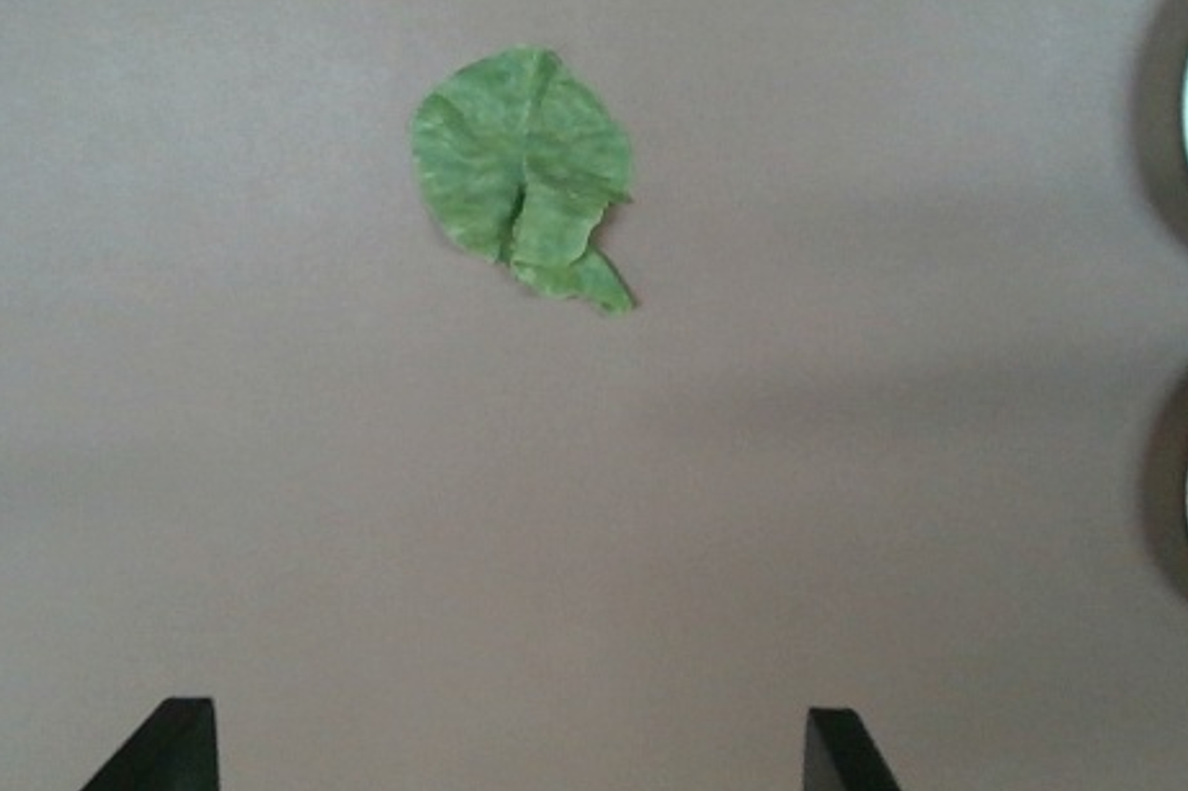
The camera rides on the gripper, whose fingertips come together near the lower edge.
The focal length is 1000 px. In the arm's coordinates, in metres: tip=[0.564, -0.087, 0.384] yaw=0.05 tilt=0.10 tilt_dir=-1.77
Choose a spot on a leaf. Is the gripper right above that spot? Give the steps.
Leaf: at (524, 155)
Going straight down, the gripper lands at: (573, 362)
Error right in the image ≈ -0.024 m
Error up in the image ≈ 0.110 m
Image right, in the arm's axes = (cos(yaw), sin(yaw)) = (cos(0.05), sin(0.05)) = (0.999, 0.050)
Image up, in the arm's axes = (-sin(yaw), cos(yaw)) = (-0.050, 0.999)
Move = error right × image right + error up × image up = -0.024 × (0.999, 0.050) + 0.110 × (-0.050, 0.999) = (-0.029, 0.109) m
New position = tip + move = (0.564, -0.087) + (-0.029, 0.109) = (0.535, 0.022) m
Distance to move = √((-0.029)² + 0.109²) = 0.113 m
Lined up (within 0.02 m)? 0.113 ≥ 0.02, so no
